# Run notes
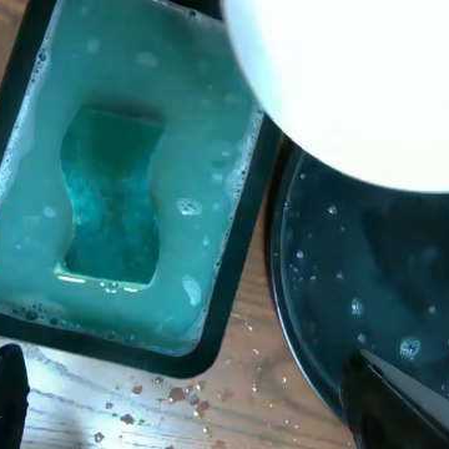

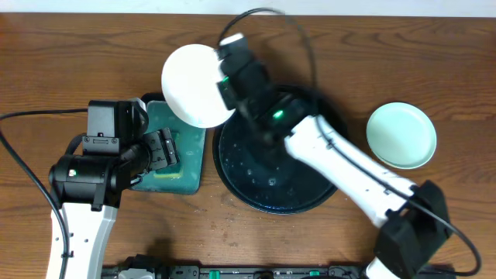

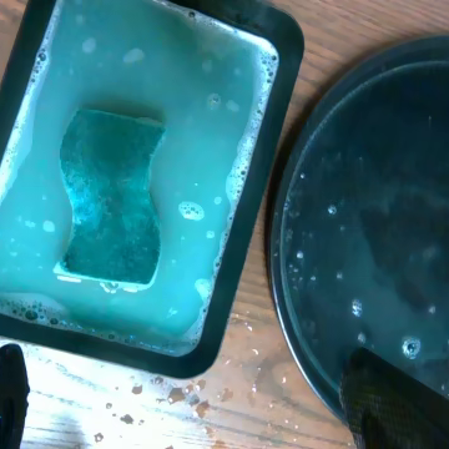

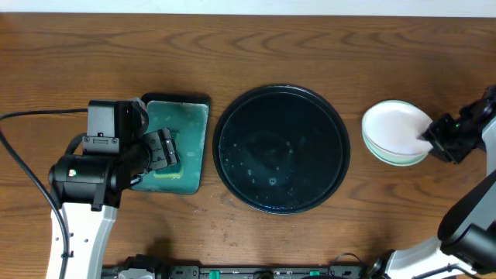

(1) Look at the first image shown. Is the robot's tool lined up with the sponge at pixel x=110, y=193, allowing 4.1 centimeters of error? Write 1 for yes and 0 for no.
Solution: 0
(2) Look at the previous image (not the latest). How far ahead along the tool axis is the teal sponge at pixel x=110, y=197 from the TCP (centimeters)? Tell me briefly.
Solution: Roughly 20.6 centimeters.
